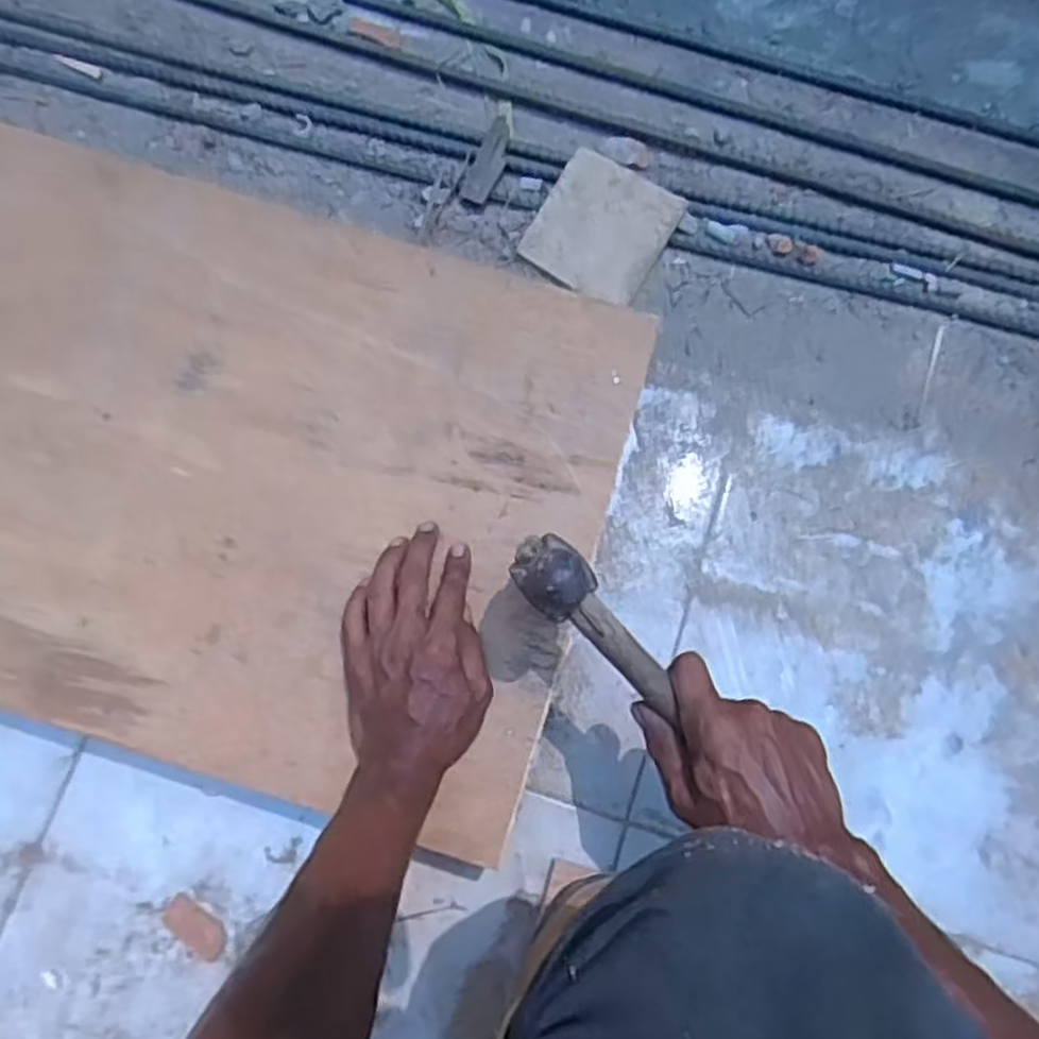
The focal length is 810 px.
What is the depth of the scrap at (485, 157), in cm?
70.3
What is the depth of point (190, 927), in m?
0.568
